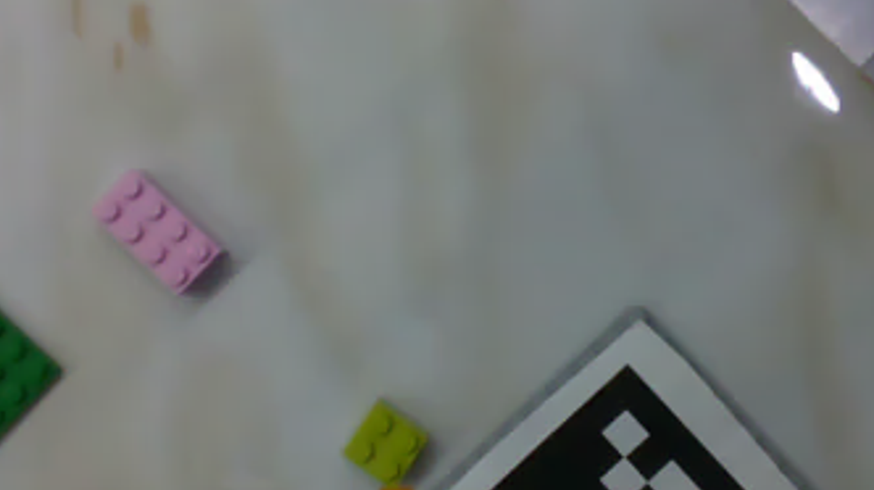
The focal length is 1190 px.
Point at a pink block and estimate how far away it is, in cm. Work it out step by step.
Position in the image: (135, 212)
Opposite edges: (114, 190), (200, 273)
Size in the image = sqrt((200 - 114)**2 + (273 - 190)**2) = 120 px
Real size ~ 3.0 cm
Distance from the camera = focal length * real size / size in the image = 1190 * 3.0 / 120 = 29.8 cm
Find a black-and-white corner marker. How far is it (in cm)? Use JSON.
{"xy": [633, 470], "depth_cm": 30.1}
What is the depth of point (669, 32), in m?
0.309
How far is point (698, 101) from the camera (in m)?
0.307
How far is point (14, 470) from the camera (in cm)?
30.9
